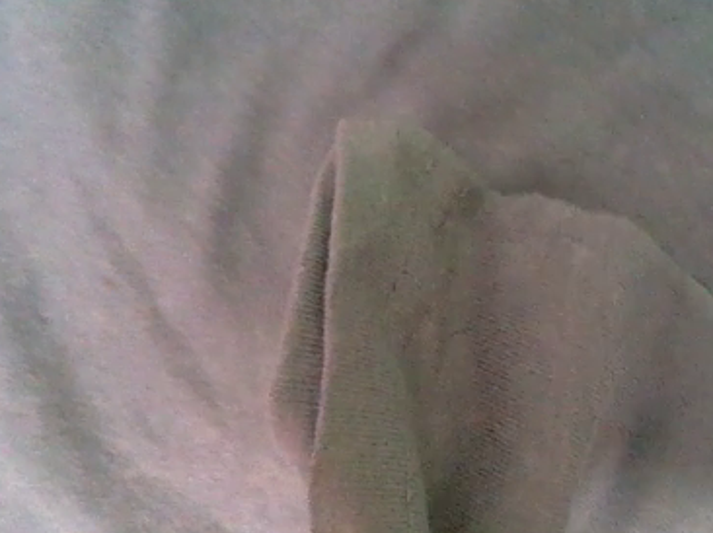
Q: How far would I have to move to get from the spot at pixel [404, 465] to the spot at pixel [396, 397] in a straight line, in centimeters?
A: 1.0 centimeters
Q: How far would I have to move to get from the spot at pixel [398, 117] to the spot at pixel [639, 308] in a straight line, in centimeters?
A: 4.6 centimeters
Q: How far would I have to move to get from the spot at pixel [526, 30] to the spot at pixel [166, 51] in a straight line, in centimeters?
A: 5.8 centimeters
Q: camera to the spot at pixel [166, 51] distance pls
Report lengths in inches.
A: 5.2 inches
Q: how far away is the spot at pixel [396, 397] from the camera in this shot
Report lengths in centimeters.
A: 11.1 centimeters
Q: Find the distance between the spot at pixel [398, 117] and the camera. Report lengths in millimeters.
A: 119 millimeters
